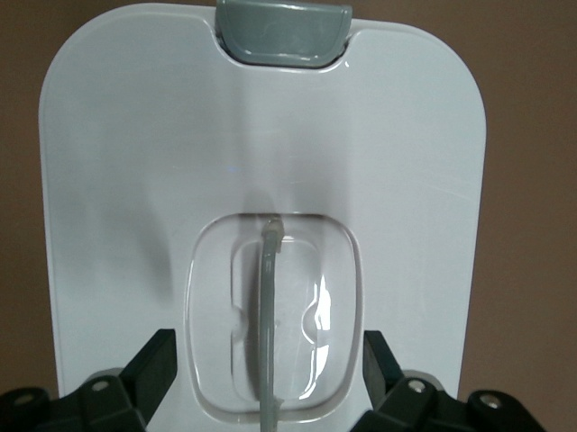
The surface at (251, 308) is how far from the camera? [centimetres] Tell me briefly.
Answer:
Roughly 22.1 cm.
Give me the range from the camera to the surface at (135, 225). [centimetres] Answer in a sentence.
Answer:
It's roughly 19.8 cm from the lens.
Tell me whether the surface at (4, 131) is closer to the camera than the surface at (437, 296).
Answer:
no
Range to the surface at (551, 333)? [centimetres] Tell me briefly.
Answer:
Estimated at 36.0 cm.
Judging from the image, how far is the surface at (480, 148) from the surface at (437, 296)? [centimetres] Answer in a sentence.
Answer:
They're about 9.7 cm apart.
